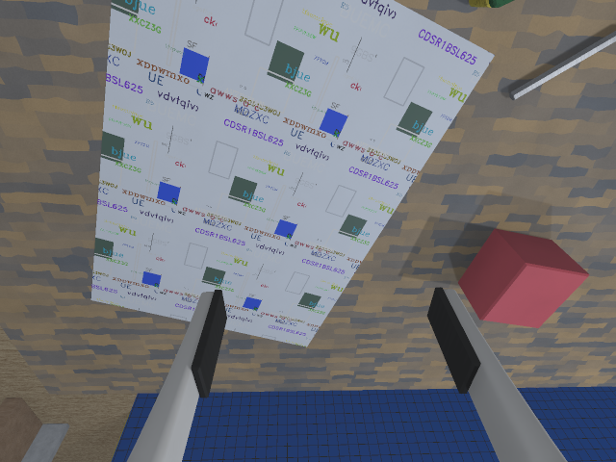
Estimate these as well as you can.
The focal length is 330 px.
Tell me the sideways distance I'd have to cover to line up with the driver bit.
0.150 metres right

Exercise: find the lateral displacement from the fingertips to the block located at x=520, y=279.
0.152 metres right

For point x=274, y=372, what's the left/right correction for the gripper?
0.041 metres left

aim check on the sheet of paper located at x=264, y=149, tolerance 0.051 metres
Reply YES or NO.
YES

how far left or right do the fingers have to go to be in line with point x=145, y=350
0.171 metres left

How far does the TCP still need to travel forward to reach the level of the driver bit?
Approx. 0.149 metres

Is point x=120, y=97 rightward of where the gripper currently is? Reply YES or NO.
NO

